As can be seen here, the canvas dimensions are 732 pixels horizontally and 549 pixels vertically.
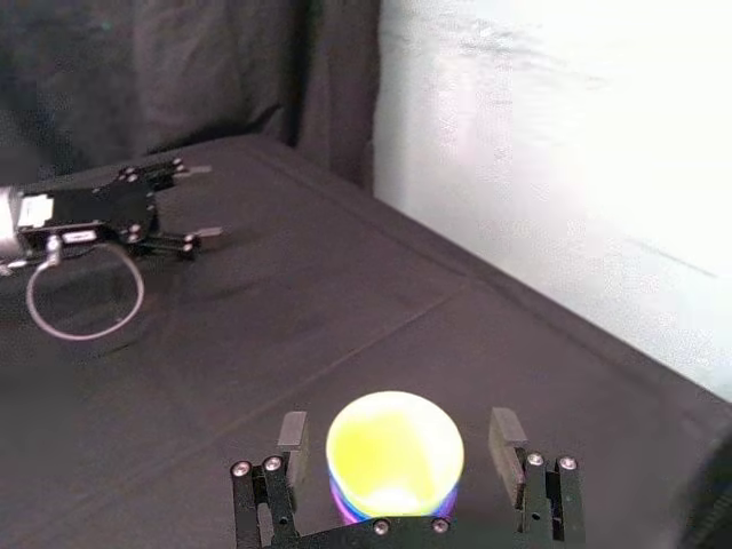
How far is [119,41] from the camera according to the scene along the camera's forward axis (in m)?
0.671

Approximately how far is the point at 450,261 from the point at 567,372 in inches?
7.25

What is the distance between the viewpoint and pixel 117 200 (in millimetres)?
374

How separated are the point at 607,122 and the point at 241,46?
0.581m

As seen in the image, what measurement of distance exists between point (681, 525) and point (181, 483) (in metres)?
0.331

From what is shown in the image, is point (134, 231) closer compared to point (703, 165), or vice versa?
point (134, 231)

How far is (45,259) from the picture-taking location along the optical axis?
1.287 ft

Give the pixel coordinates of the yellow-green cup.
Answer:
[395,452]

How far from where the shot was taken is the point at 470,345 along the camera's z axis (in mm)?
411

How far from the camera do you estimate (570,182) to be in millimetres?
680

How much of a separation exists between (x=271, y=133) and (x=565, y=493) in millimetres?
840

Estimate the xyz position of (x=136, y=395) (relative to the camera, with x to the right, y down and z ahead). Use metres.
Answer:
(-0.194, 0.094, 0.371)

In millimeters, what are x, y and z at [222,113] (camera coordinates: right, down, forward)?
(-264, -299, 798)

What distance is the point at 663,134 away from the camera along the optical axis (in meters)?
0.552

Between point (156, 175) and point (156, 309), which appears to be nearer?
point (156, 175)

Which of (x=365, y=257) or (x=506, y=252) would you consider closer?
(x=365, y=257)

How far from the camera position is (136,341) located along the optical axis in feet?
1.374

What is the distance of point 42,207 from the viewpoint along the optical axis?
1.171 ft
